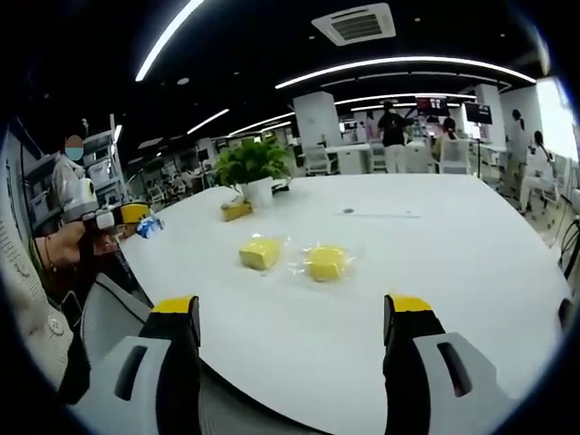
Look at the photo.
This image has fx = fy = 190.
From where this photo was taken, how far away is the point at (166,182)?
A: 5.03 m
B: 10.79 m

A

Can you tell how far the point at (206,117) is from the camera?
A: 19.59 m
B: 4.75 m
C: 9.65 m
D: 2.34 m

B

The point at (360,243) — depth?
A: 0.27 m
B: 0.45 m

B

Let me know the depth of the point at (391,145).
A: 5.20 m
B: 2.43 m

B

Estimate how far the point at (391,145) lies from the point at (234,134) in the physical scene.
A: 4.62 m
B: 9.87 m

A

